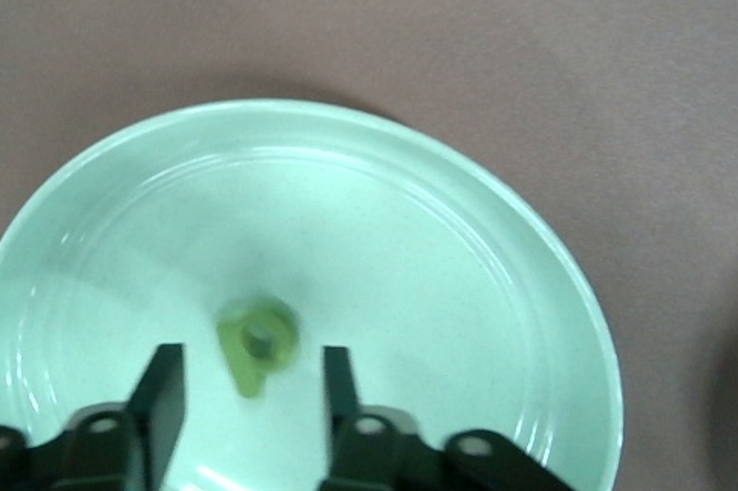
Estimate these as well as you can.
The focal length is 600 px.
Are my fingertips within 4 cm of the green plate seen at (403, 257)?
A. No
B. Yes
A.
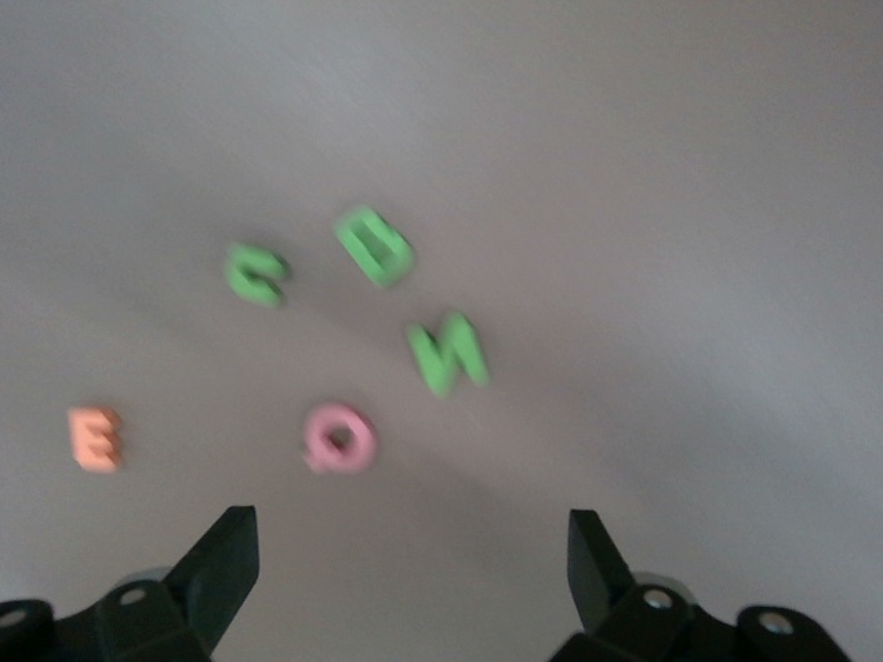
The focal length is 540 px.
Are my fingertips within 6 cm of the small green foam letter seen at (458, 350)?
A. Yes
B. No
B.
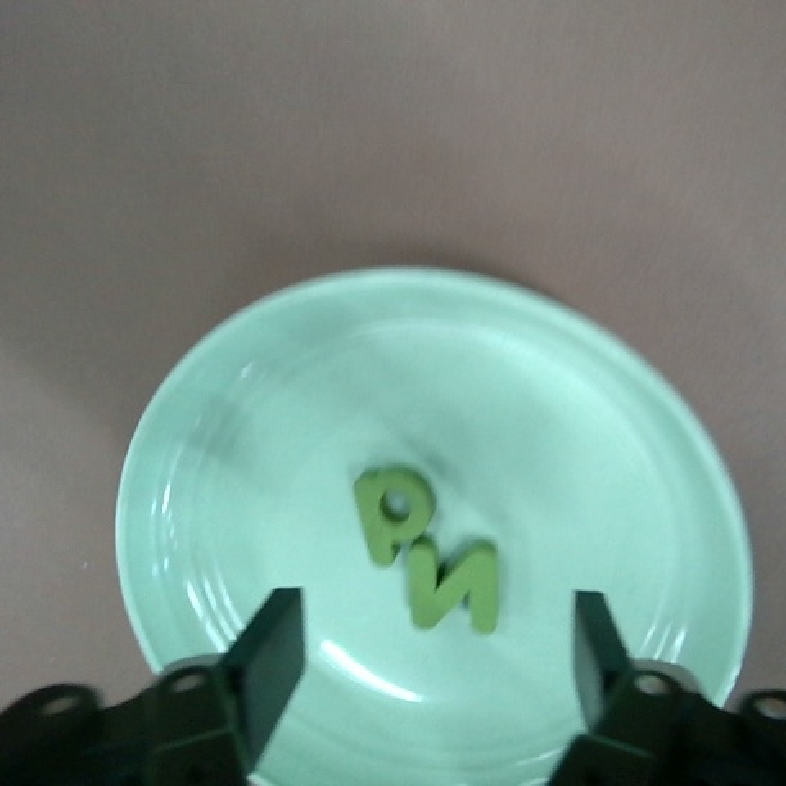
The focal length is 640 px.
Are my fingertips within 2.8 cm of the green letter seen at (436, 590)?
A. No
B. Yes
A.
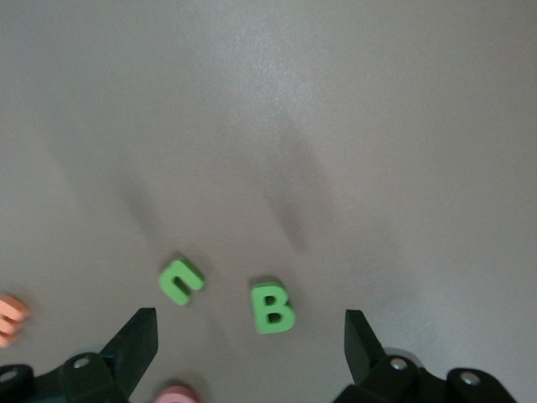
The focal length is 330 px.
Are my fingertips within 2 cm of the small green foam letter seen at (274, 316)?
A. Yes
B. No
B.
